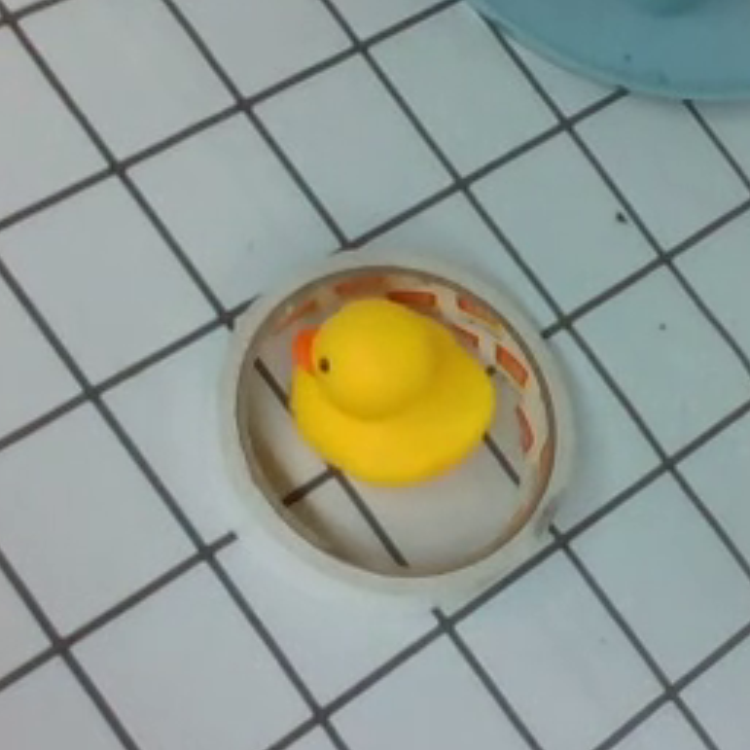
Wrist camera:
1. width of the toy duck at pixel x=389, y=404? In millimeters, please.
50 millimeters
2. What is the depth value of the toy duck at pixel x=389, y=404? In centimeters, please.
42.3 centimeters
